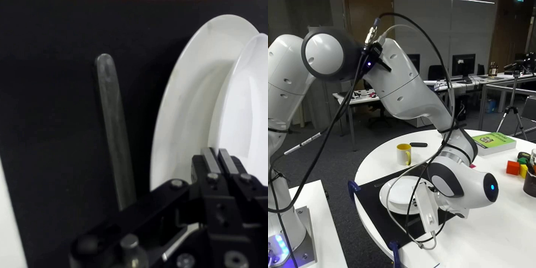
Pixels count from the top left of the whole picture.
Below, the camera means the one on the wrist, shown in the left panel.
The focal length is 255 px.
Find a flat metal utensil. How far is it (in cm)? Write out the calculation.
Position in the image: (116, 131)
Endpoints: (105, 133), (126, 129)
Size in pixels = √((126 − 105)² + (133 − 129)²) = 21 px
Real size ≈ 1.4 cm
Distance from the camera = focal length × real size ÷ size in pixels = 255 × 1.4 ÷ 21 = 17.0 cm
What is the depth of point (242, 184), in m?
0.122
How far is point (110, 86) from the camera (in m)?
0.150
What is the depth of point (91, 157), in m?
0.147
